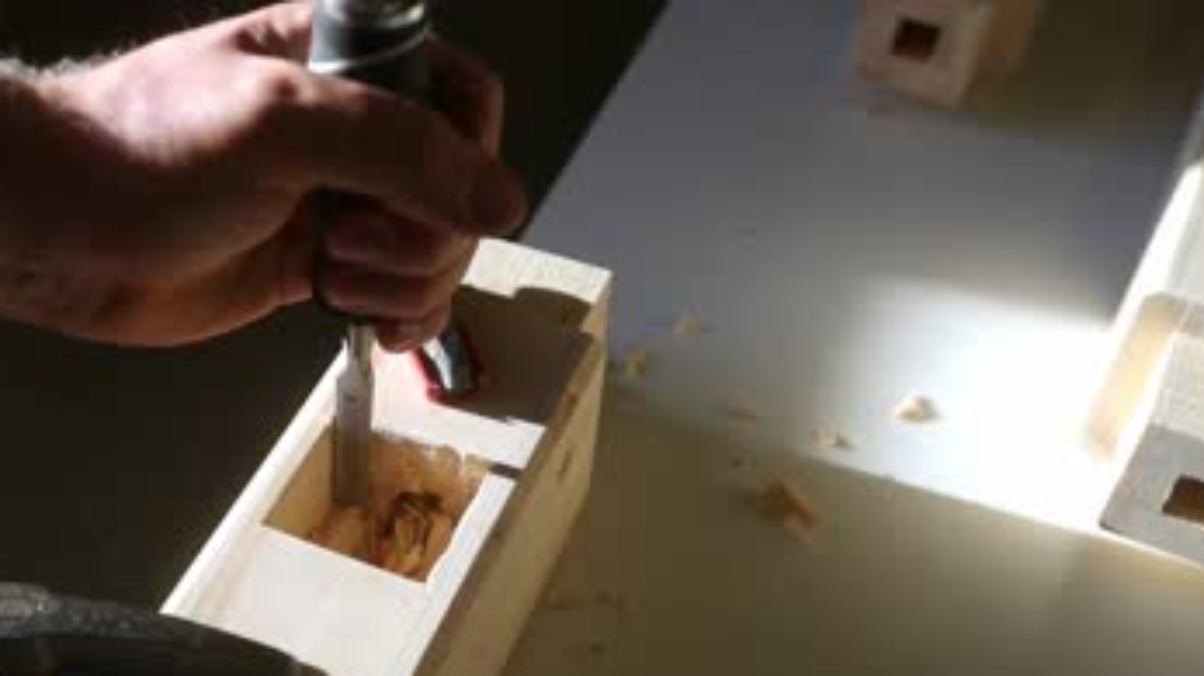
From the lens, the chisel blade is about 33.3 inches away.
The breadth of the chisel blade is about 0.5 inches.
